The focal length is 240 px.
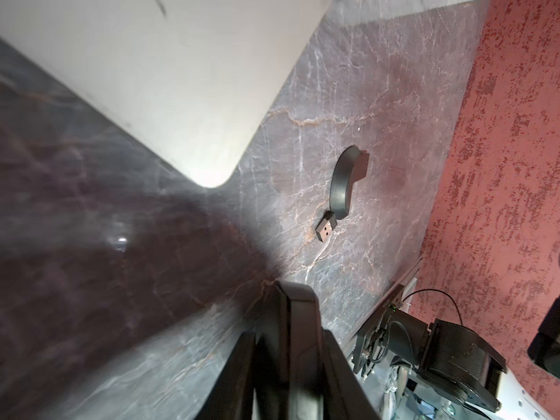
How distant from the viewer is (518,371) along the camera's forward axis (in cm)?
52.8

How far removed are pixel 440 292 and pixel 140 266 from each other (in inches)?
29.04

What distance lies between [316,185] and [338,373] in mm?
108

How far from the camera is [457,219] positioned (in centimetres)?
57.7

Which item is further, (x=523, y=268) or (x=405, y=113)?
(x=523, y=268)

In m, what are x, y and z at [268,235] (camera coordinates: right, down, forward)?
(-0.006, 0.014, 0.134)

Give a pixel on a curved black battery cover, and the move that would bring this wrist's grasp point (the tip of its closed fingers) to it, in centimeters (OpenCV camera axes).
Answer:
[345,189], offset (4.6, -6.4, 7.8)

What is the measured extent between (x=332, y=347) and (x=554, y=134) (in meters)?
0.679

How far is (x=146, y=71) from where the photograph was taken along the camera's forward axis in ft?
0.207

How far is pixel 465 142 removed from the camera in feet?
1.812

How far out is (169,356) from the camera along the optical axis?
104 millimetres

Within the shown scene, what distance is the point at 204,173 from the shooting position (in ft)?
0.274

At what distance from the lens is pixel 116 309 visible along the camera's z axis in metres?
0.082

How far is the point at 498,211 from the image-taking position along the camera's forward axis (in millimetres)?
524

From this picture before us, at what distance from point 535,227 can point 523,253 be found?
0.057 metres

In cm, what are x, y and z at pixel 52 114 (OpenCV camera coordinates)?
(-5.6, -2.2, 5.9)

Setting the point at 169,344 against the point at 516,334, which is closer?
the point at 169,344

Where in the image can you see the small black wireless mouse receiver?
[326,230]

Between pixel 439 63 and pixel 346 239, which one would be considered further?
pixel 439 63
